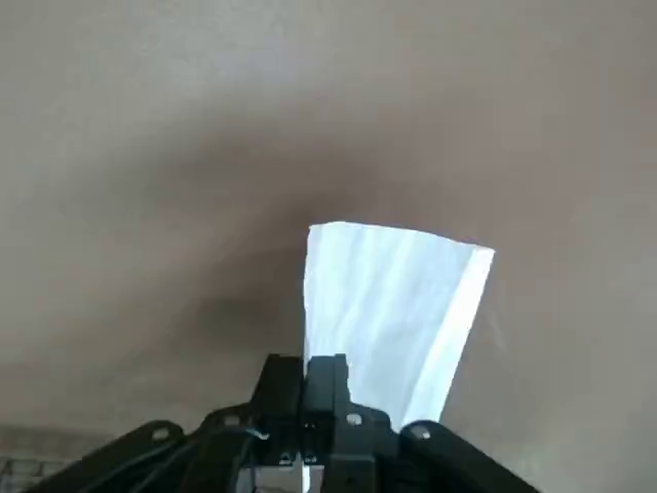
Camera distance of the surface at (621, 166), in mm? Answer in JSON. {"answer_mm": 208}
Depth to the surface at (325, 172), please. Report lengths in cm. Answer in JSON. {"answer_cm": 18.2}
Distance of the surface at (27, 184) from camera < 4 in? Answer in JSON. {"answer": false}
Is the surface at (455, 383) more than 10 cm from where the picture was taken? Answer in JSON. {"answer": true}
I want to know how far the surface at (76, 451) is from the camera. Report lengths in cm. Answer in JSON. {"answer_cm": 21.1}
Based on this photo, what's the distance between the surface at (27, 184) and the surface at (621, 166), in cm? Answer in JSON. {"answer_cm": 28.3}
